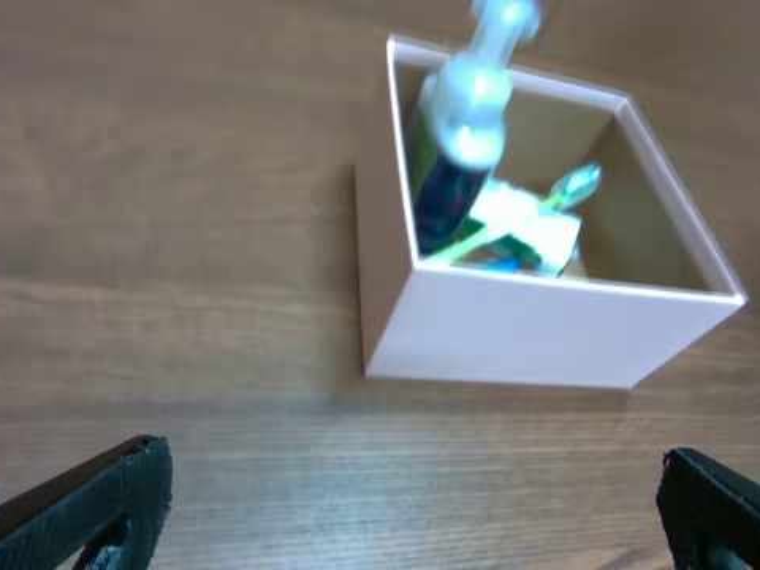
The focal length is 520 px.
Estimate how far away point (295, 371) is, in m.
0.28
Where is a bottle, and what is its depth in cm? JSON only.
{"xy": [455, 141], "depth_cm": 28.4}
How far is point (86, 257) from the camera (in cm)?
28.8
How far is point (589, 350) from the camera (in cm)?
28.9
